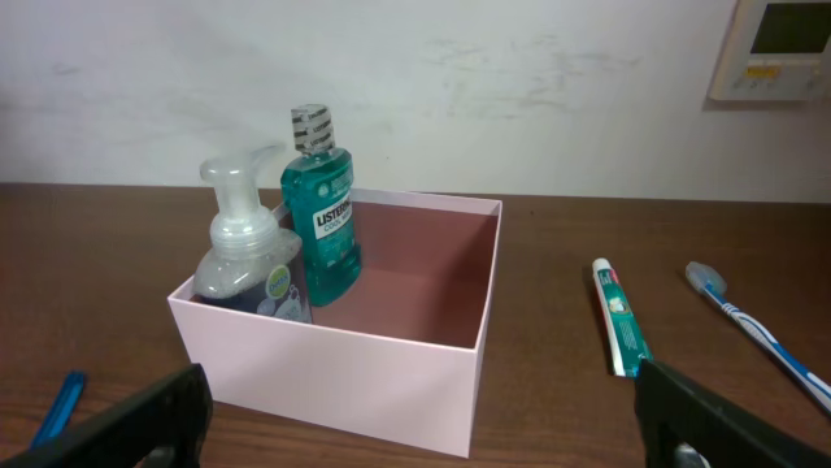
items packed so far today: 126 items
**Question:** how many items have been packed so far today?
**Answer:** 126 items have been packed so far today.

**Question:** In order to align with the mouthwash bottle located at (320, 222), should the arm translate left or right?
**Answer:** Confirmed: left.

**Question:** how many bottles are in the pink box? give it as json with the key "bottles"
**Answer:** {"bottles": 2}

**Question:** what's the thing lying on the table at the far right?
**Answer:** it's a blue and white toothbrush.

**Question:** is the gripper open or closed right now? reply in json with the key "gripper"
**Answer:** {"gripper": "open"}

